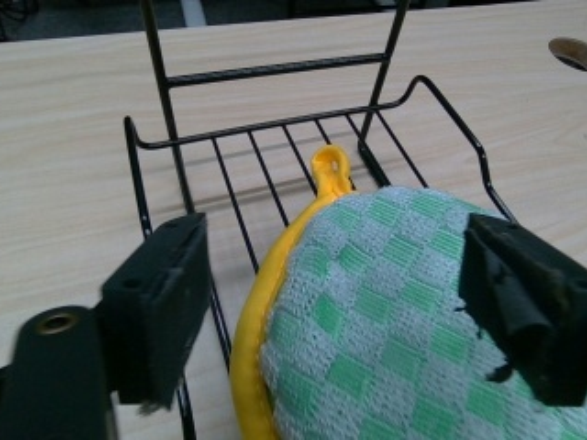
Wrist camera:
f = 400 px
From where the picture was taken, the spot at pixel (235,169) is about 22.4 cm away.
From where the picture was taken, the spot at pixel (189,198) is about 20.3 cm away.
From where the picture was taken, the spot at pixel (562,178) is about 24.2 cm away.
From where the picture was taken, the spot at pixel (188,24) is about 144.0 cm away.
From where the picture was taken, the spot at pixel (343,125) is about 24.9 cm away.
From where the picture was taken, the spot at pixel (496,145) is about 25.4 cm away.
